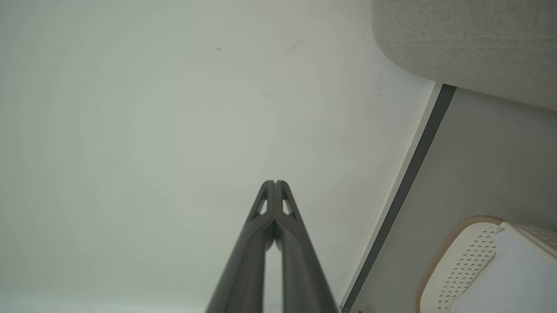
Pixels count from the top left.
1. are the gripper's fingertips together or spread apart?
together
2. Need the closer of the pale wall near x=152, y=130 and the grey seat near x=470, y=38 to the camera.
The grey seat.
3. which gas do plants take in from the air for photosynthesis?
carbon dioxide
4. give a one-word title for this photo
gripper
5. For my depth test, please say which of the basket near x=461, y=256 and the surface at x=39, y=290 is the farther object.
The surface at x=39, y=290.
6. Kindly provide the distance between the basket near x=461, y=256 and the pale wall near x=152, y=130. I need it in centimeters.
Approximately 71.9 cm.
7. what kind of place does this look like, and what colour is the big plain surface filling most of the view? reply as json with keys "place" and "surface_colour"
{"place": "indoors", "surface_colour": "white"}
